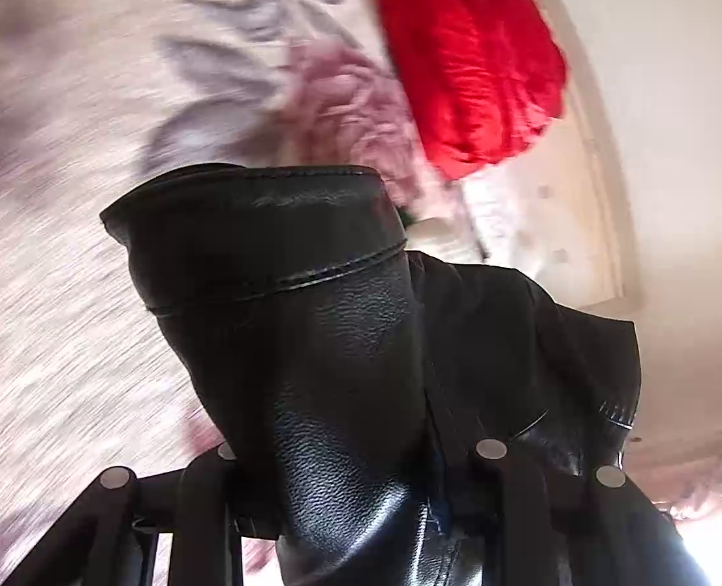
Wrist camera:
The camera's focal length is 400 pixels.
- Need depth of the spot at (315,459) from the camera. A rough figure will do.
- 77 mm.
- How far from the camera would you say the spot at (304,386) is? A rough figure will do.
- 77 mm.
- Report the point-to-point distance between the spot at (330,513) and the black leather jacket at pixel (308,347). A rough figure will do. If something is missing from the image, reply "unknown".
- 38 mm.
